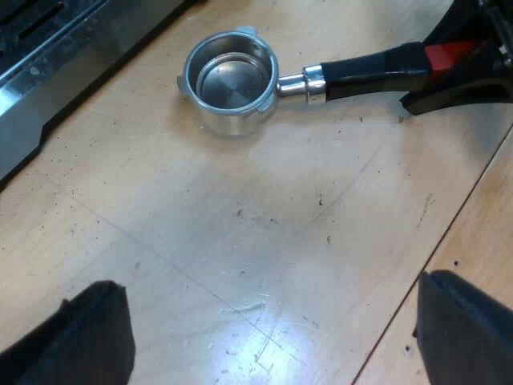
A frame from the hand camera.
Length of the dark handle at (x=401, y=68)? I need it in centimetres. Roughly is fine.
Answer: 7
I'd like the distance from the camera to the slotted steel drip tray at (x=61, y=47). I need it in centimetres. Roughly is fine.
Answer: 30
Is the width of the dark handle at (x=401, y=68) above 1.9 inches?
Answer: no
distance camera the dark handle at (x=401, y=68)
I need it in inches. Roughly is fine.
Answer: 13
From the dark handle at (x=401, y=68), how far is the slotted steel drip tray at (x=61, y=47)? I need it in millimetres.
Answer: 214
